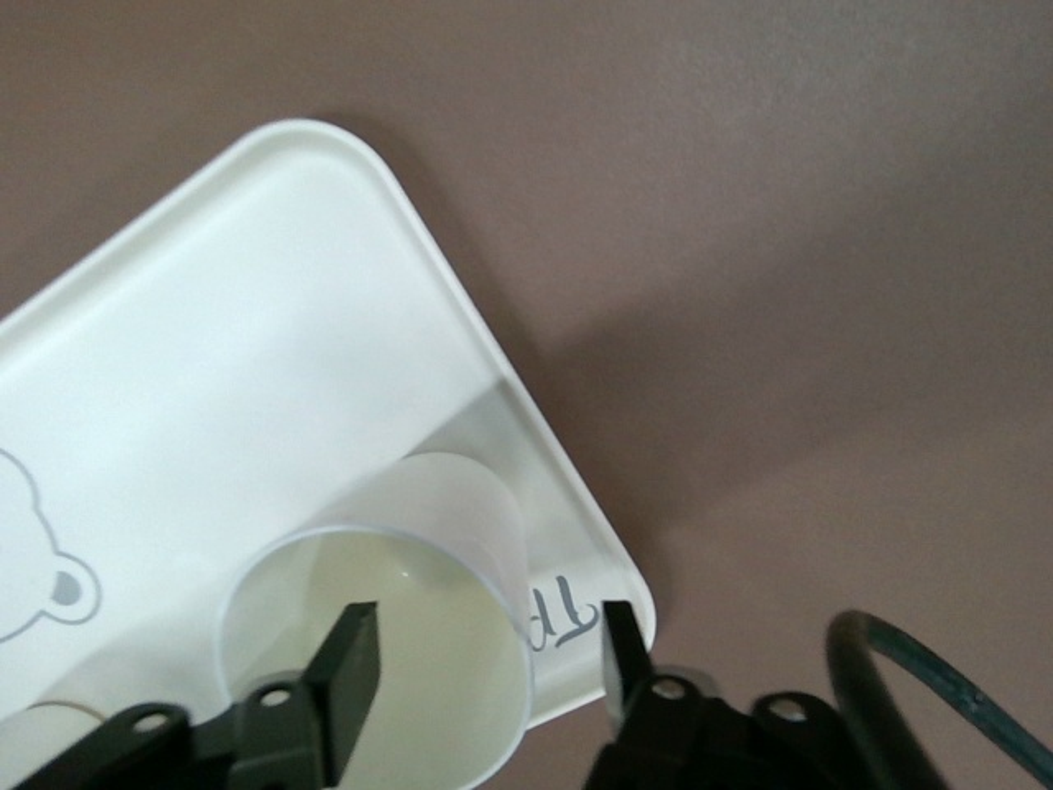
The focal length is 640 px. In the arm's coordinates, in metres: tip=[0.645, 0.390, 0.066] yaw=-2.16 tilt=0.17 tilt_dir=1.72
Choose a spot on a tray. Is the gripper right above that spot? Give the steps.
Tray: pixel (272, 338)
Spot straight below the gripper: (516, 536)
Gap right in the picture ≈ -0.085 m
Gap up in the picture ≈ 0.067 m
Picture right, in the arm's axes = (cos(yaw), sin(yaw)) = (cos(-2.16), sin(-2.16)) = (-0.556, -0.831)
Picture up, in the arm's axes = (-sin(yaw), cos(yaw)) = (0.831, -0.556)
Move = gap right × picture right + gap up × picture up = -0.085 × (-0.556, -0.831) + 0.067 × (0.831, -0.556) = (0.103, 0.033) m
Target = tip + move = (0.645, 0.390) + (0.103, 0.033) = (0.748, 0.423) m
Distance to move = √(0.103² + 0.033²) = 0.108 m
Lined up (within 0.02 m)? 0.108 ≥ 0.02, so no
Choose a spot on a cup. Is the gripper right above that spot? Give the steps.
Cup: pixel (425, 542)
Spot straight below the gripper: (516, 536)
Gap right in the picture ≈ -0.010 m
Gap up in the picture ≈ 0.032 m
Picture right, in the arm's axes = (cos(yaw), sin(yaw)) = (cos(-2.16), sin(-2.16)) = (-0.556, -0.831)
Picture up, in the arm's axes = (-sin(yaw), cos(yaw)) = (0.831, -0.556)
Move = gap right × picture right + gap up × picture up = -0.010 × (-0.556, -0.831) + 0.032 × (0.831, -0.556) = (0.032, -0.009) m
Target = tip + move = (0.645, 0.390) + (0.032, -0.009) = (0.677, 0.381) m
Distance to move = √(0.032² + (-0.009)²) = 0.033 m
Lined up (within 0.02 m)? 0.033 ≥ 0.02, so no
